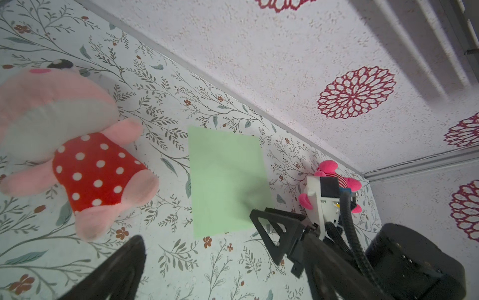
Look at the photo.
Would the fingertips overshoot the level of the pink plush toy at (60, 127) were the gripper moved 5 cm forward along its axis? (yes/no)
Answer:
no
Quick one: left or right to line the gripper up with the red-dotted plush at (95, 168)?
Answer:
left
Does the gripper move toward the pink plush toy when it travels right? (yes/no)
Answer:
no
Would going 20 cm forward leave the gripper's fingertips short of the red-dotted plush? (yes/no)
Answer:
no
